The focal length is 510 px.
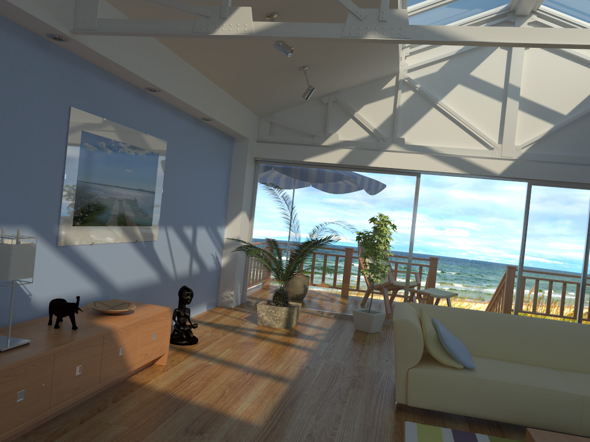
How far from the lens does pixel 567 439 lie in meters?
2.77

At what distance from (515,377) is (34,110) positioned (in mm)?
3493

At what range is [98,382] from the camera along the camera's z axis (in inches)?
122

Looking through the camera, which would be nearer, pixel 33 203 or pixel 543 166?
pixel 33 203

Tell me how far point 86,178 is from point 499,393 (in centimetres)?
317

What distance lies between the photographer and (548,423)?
3.25 m

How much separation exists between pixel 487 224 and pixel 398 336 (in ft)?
32.5

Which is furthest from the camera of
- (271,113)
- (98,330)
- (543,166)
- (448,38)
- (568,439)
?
(271,113)

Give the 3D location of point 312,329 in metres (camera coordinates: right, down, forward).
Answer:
(0.20, 1.24, 5.83)

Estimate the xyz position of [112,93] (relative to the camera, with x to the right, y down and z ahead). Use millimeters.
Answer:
(-1383, -965, 3863)

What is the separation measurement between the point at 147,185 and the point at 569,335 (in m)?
3.65

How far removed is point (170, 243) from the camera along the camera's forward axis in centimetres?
511

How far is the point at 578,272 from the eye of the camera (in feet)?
20.0

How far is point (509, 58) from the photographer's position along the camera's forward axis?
249 inches

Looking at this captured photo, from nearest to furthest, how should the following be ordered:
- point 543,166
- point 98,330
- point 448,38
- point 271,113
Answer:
1. point 448,38
2. point 98,330
3. point 543,166
4. point 271,113

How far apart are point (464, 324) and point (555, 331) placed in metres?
0.67

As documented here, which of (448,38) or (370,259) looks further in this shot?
(370,259)

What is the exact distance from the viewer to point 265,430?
9.83 feet

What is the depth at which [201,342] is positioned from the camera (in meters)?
4.79

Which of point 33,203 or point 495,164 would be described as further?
point 495,164

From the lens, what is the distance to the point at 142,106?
14.2 feet

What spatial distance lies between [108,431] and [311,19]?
3.51m

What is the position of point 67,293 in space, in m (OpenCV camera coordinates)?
(-1.60, 0.51, 3.58)
